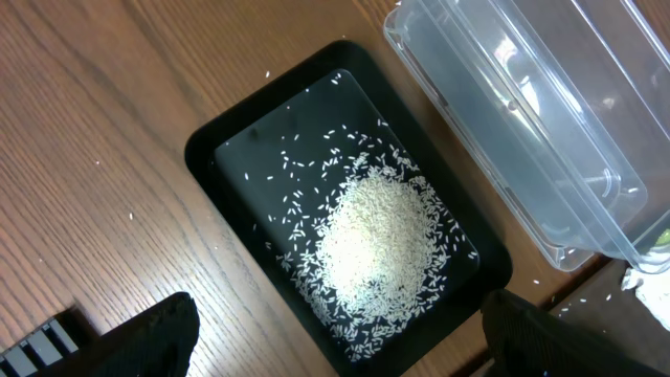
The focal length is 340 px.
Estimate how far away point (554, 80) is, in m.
0.363
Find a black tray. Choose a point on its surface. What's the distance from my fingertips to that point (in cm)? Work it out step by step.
Where the fingertips would meet: pixel (334, 309), depth ≈ 9.5 cm
Black tray: pixel (285, 111), depth ≈ 33.0 cm
Ahead = object depth − fingertip depth = 33.0 − 9.5 = 23.5 cm
Right of the fingertips ≈ -5.0 cm
Down from the fingertips ≈ -10.9 cm
Total distance = √(ahead² + right² + down²) = √(23.5² + (-5.0)² + (-10.9)²) = 26.4 cm
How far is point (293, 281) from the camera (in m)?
0.322
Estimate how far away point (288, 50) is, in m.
0.336
